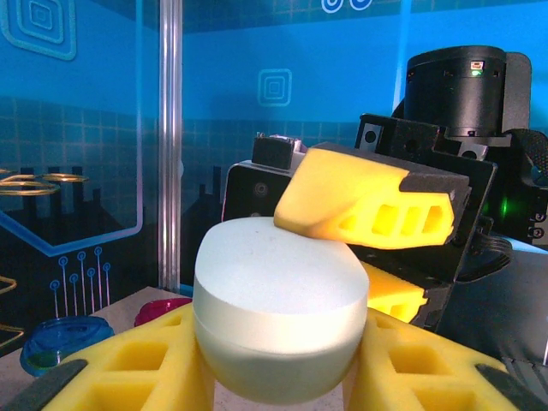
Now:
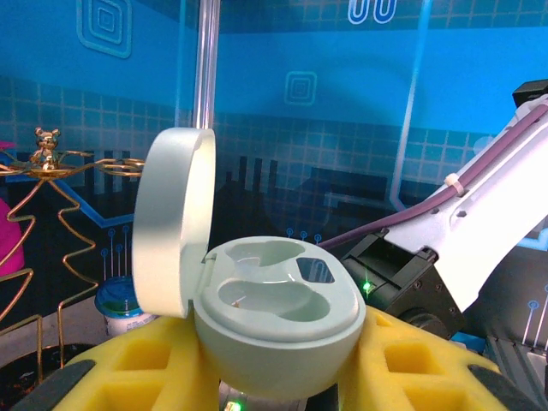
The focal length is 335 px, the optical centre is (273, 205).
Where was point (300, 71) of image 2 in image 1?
[273, 69]
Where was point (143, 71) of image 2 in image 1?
[93, 75]
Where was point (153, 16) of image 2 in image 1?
[103, 13]
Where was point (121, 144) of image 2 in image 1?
[69, 158]
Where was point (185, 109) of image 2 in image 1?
[149, 116]
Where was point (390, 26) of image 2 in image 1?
[369, 12]
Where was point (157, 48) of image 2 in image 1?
[110, 49]
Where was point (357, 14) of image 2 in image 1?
[332, 2]
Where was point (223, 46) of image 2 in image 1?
[188, 46]
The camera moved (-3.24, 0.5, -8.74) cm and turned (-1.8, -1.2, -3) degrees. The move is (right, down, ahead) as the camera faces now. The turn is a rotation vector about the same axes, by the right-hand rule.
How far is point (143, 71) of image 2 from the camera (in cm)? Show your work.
In image 1: (93, 75)
Lens distortion: small
Corrected for the turn = (93, 75) rotated by (1.8, 1.2, 3) degrees = (107, 55)
Shift in x = 107 - 143 = -36 px
Pixels from centre = 107 - 273 = -166 px
Depth = (focal length × move right - pixels from centre × move ahead) / shift = (335 × (-3.24) - (-166) × (-8.74)) / (-36) = (-1085.4 - 1450.84) / (-36) = -2536.24 / (-36) = 70.5 cm
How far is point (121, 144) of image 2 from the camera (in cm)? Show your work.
In image 1: (69, 158)
Lens distortion: small
Corrected for the turn = (69, 158) rotated by (1.8, 1.2, 3) degrees = (80, 137)
Shift in x = 80 - 121 = -41 px
Pixels from centre = 80 - 273 = -193 px
Depth = (focal length × move right - pixels from centre × move ahead) / shift = (335 × (-3.24) - (-193) × (-8.74)) / (-41) = (-1085.4 - 1686.82) / (-41) = -2772.22 / (-41) = 67.6 cm
